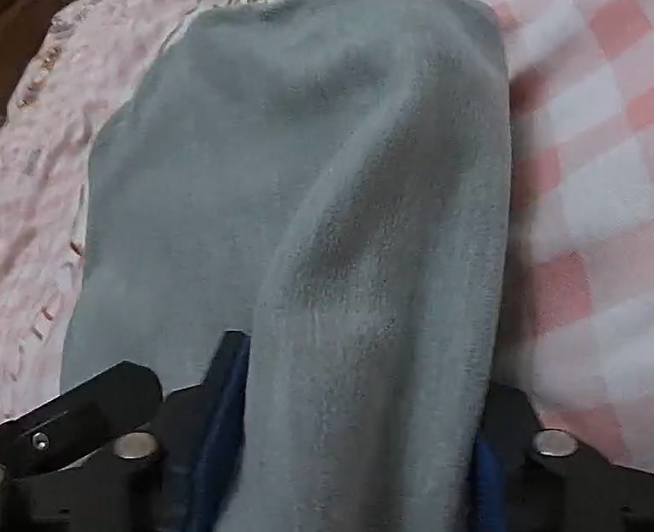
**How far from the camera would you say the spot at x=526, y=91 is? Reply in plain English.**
Along the camera's viewing axis, the spot at x=526, y=91 is 135 mm out.

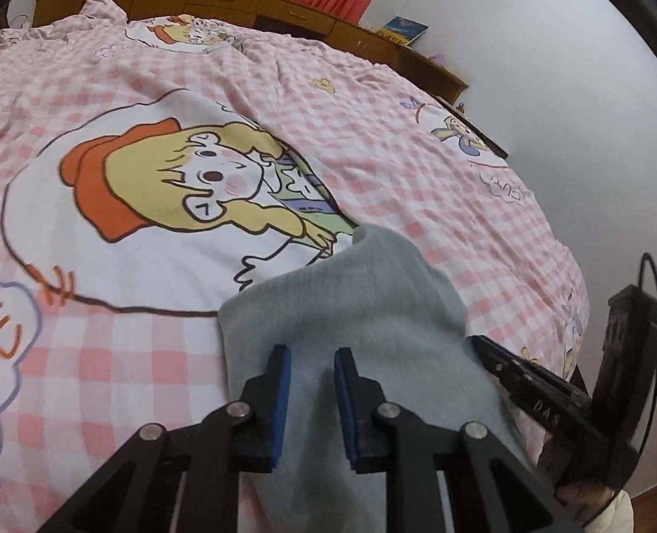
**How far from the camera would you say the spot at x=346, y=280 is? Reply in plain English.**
Along the camera's viewing axis, the spot at x=346, y=280 is 137 mm out.

